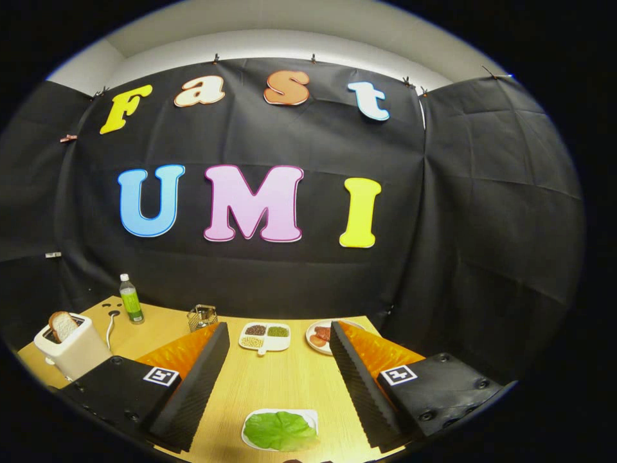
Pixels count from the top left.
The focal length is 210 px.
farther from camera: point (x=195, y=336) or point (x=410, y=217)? I think point (x=410, y=217).
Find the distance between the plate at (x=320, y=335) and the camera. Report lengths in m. 0.578 m.
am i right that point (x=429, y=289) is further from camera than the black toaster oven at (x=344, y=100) No black toaster oven in view, so I can't say.
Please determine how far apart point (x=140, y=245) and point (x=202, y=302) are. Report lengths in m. 0.376 m
